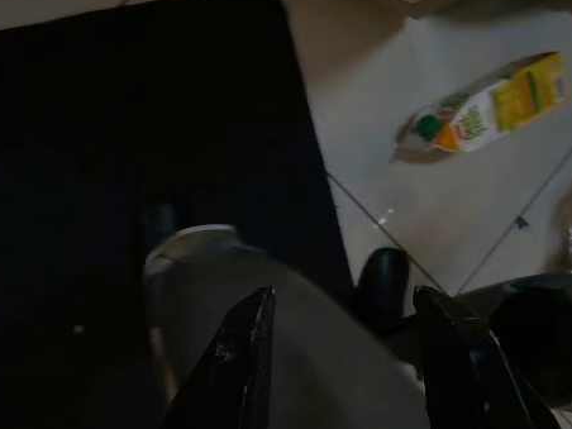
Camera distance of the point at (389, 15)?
It's 671 millimeters away.
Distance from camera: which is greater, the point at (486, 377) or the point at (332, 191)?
The point at (332, 191), I'd say.
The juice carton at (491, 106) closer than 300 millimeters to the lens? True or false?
false
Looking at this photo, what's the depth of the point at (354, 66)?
About 669 millimeters from the camera.
